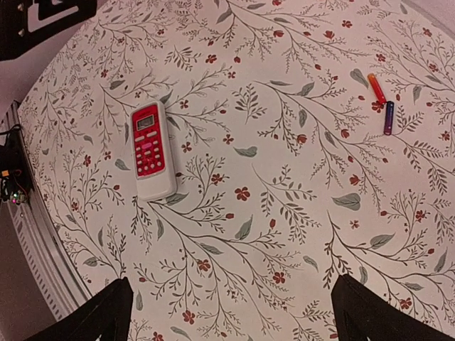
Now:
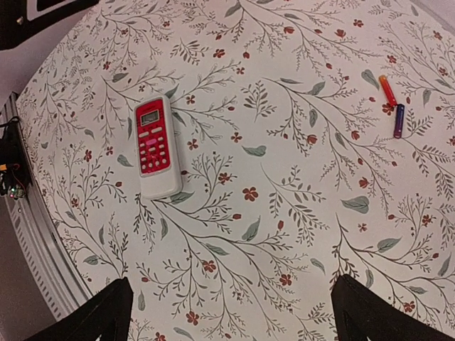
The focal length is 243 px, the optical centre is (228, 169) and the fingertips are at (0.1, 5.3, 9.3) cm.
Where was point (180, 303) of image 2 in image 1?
[177, 302]
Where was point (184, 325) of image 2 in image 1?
[181, 324]
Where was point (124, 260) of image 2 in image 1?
[122, 261]
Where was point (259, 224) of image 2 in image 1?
[251, 222]
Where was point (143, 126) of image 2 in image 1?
[139, 130]
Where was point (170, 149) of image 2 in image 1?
[164, 152]
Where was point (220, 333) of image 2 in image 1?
[216, 332]
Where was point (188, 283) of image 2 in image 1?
[184, 283]
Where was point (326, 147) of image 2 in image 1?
[316, 146]
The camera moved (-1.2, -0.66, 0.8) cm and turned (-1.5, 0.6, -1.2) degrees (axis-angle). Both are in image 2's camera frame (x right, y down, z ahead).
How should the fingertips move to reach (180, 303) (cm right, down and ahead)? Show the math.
In image 1: (177, 302)
Lens distortion: large, but it has little effect on this depth
Corrected for the turn = (177, 302) rotated by (1.5, -0.6, 1.2) degrees = (172, 293)
Shift in y = 293 - 303 = -10 px
Pixels from centre = 293 - 169 = 124 px
Depth = (focal length · move down - pixels from centre · move ahead) / shift = (243 · (-0.66) - 124 · 0.8) / (-10) = (-160.38 - 99.2) / (-10) = -259.58 / (-10) = 26.0 cm
Right of the camera ≈ -5.8 cm
Down from the camera ≈ 16.3 cm
From the fingertips = (right, down, depth) - fingertips = (-5.8, 16.3, 26.0) - (0.1, 5.3, 9.3) = (-5.9, 11.0, 16.7) cm
Is that point where the fingertips would close? no
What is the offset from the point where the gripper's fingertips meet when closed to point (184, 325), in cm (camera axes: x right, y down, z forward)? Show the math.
In image 1: (181, 324)
Lens distortion: large, but it has little effect on this depth
Corrected for the turn = (181, 324) rotated by (1.5, -0.6, 1.2) degrees = (176, 314)
Shift in y = 314 - 325 = -11 px
Pixels from centre = 314 - 169 = 145 px
Depth = (focal length · move down - pixels from centre · move ahead) / shift = (243 · (-0.66) - 145 · 0.8) / (-11) = (-160.38 - 116) / (-11) = -276.38 / (-11) = 25.1 cm
Right of the camera ≈ -5.4 cm
Down from the camera ≈ 19.1 cm
From the fingertips = (right, down, depth) - fingertips = (-5.4, 19.1, 25.1) - (0.1, 5.3, 9.3) = (-5.5, 13.8, 15.8) cm
Is that point where the fingertips would close? no
